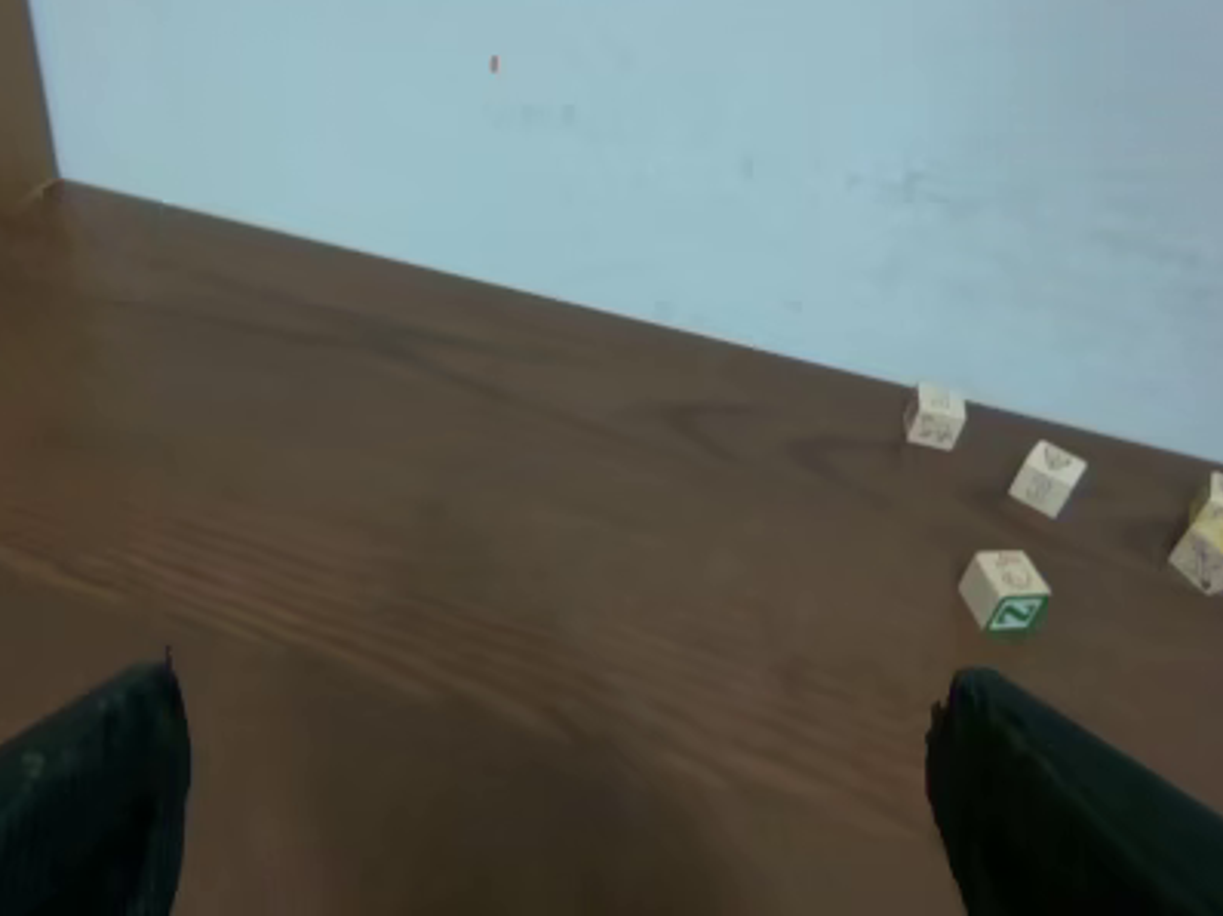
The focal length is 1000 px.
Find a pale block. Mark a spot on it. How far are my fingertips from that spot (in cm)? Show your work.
Where the fingertips would meet: pixel (556, 717), depth ≈ 9.5 cm
Pale block: pixel (1003, 588), depth ≈ 51.0 cm
Ahead = object depth - fingertip depth = 51.0 - 9.5 = 41.5 cm
Right of the fingertips ≈ 22.5 cm
Down from the fingertips ≈ 8.2 cm
Total distance = √(ahead² + right² + down²) = √(41.5² + 22.5² + 8.2²) = 47.9 cm
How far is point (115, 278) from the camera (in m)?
0.70
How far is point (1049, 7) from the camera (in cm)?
54.0
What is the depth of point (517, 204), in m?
0.70
